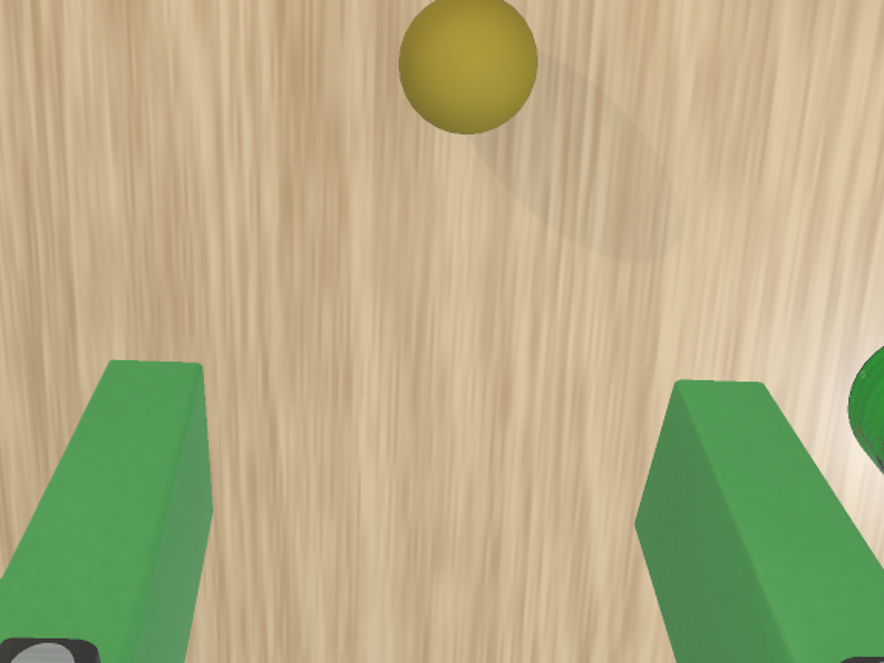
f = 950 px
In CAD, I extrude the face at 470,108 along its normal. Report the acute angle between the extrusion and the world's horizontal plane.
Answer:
53 degrees.
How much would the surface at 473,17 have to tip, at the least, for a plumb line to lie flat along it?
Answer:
49 degrees.
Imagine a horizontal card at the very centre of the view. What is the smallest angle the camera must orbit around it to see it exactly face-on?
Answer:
18 degrees.
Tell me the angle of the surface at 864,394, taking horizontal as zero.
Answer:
90 degrees.
